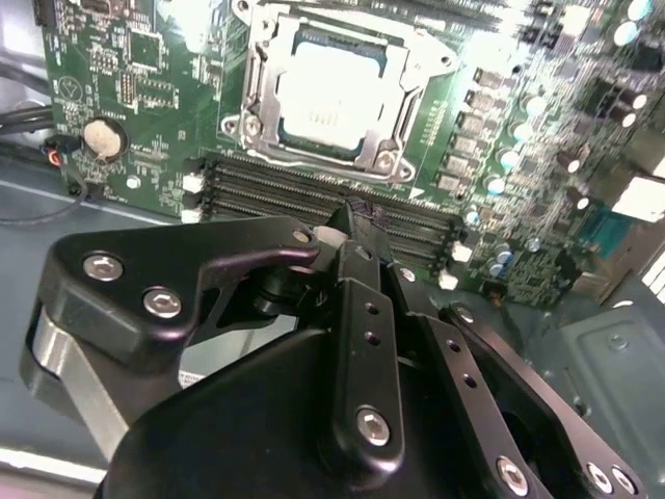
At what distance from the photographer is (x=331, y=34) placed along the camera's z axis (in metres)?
0.18

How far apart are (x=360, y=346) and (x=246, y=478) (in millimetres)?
31

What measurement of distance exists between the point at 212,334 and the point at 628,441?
15.8 centimetres

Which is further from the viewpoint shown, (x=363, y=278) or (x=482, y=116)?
(x=482, y=116)

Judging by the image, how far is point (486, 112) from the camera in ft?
0.63

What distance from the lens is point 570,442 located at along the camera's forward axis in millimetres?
83

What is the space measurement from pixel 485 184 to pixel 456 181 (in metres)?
0.02

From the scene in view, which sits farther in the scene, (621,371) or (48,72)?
(48,72)

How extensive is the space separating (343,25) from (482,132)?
82mm

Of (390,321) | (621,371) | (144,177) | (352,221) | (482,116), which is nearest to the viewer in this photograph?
(390,321)

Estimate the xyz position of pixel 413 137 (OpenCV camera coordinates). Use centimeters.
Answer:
(4.1, -5.5, 20.6)

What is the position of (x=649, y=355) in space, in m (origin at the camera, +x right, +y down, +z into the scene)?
(0.131, 0.044, 0.167)

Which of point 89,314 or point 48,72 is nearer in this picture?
point 89,314

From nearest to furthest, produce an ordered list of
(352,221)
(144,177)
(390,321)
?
(390,321), (352,221), (144,177)

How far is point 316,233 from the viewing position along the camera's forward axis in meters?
0.13

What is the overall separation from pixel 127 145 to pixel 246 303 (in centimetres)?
16.2

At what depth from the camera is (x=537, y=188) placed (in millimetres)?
213

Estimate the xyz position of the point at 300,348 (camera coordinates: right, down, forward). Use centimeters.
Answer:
(-0.6, 2.0, 8.1)

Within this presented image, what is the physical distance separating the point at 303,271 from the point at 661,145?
171 millimetres

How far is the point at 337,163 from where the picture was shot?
213mm

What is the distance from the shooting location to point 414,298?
0.11m

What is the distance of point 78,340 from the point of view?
0.07 m

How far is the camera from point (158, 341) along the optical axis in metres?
0.07
